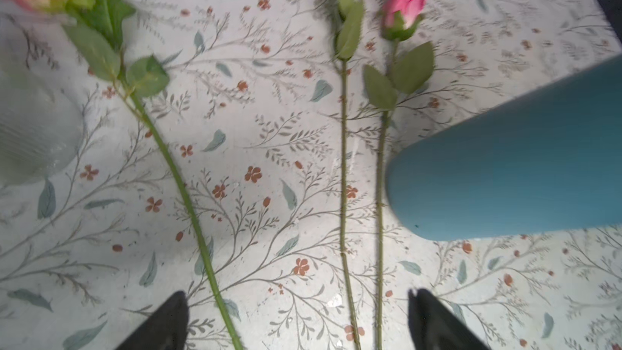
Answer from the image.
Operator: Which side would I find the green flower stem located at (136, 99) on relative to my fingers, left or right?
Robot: left
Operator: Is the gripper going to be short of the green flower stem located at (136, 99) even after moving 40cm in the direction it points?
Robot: nope
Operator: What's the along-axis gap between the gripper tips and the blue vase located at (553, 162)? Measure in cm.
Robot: 5.7cm
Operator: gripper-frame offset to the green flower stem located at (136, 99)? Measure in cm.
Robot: 15.6cm to the left, 2.5cm up, 18.7cm forward
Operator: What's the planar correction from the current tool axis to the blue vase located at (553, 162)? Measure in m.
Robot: 0.137m to the right, 0.025m up
